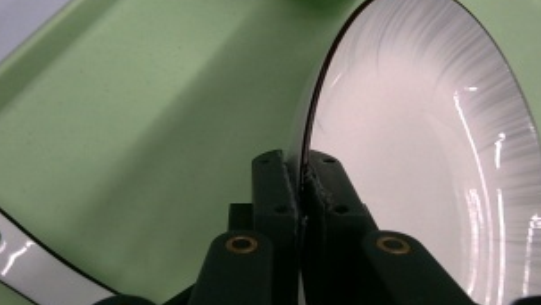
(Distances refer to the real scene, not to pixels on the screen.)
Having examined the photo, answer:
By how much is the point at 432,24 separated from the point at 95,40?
0.141m

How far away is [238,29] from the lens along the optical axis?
179 mm

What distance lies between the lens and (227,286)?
60 mm

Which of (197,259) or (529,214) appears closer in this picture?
(197,259)

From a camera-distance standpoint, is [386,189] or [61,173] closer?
[61,173]

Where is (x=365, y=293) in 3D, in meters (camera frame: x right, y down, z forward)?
(0.017, 0.026, 0.071)

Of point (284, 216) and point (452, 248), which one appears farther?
point (452, 248)

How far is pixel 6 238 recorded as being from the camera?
0.401 feet

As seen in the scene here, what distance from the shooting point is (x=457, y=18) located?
0.174 metres

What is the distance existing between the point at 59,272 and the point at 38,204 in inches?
0.97

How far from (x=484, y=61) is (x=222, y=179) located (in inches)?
5.37

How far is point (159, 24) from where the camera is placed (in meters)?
0.164

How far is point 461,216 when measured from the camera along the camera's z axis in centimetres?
19.3

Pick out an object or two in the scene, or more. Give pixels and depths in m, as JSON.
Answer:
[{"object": "white spoon", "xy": [15, 261], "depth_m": 0.123}]

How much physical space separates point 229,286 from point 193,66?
12.3 cm

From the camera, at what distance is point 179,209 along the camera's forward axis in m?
0.151

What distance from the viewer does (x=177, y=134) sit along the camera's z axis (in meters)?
0.157

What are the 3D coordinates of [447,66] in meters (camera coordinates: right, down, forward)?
(0.083, -0.040, 0.185)
